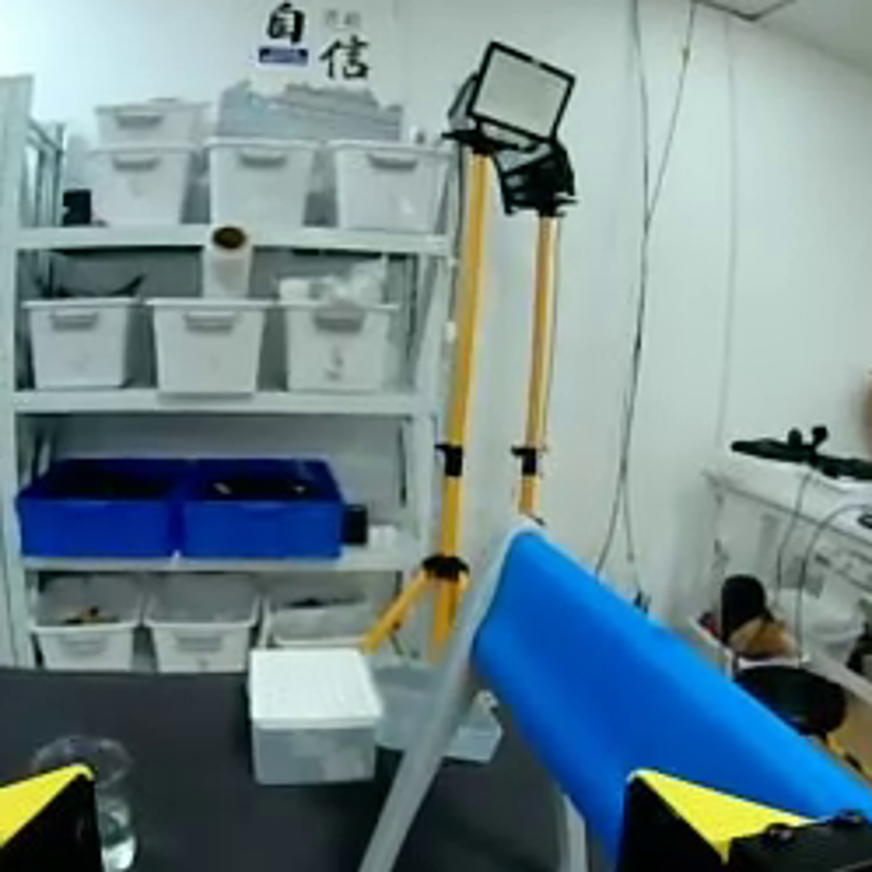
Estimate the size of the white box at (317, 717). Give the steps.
True span ~ 10.3 cm
Opposite edges: (250, 717), (379, 717)
Span in pixels = 379 - 250 = 129 px
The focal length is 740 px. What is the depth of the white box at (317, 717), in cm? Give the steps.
Distance = focal length * true span / span in pixels = 740 * 10.3 / 129 = 59.1 cm
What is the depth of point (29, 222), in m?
1.752
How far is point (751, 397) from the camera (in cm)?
262.5
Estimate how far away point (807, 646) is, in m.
2.309
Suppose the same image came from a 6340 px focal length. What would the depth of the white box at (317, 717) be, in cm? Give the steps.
Distance = focal length * true span / span in pixels = 6340 * 10.3 / 129 = 506.2 cm
